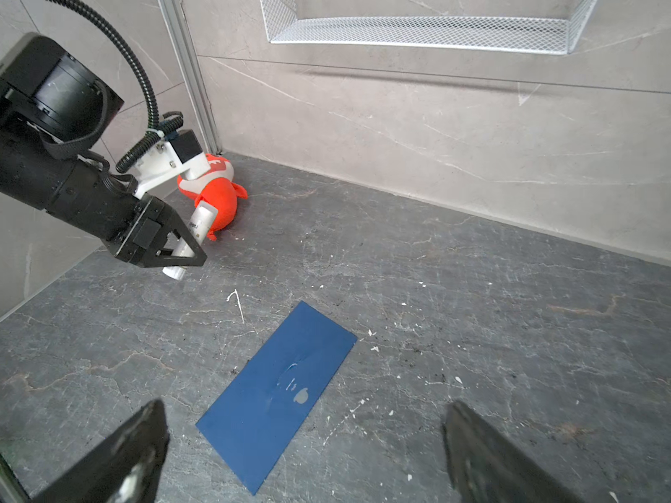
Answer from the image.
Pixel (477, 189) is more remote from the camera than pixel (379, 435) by 10.3 inches.
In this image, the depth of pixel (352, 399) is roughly 14.7 inches.
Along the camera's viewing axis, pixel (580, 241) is 22.9 inches out.
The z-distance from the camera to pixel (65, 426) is 13.4 inches.
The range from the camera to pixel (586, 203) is 21.6 inches.
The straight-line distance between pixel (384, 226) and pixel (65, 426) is 23.2 inches.
